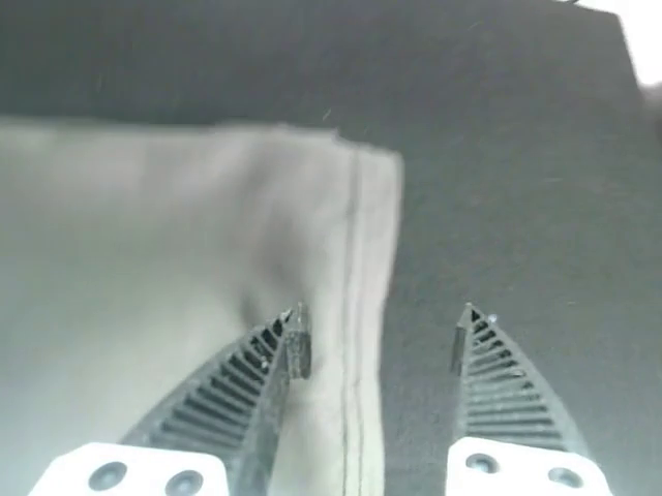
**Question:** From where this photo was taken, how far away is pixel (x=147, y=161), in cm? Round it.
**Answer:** Looks like 21 centimetres.

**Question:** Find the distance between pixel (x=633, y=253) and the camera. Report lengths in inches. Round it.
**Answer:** Approximately 12 inches.

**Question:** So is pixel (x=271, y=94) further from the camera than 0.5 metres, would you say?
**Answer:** Nope

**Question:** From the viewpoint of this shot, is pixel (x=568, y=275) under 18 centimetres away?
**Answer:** Nope

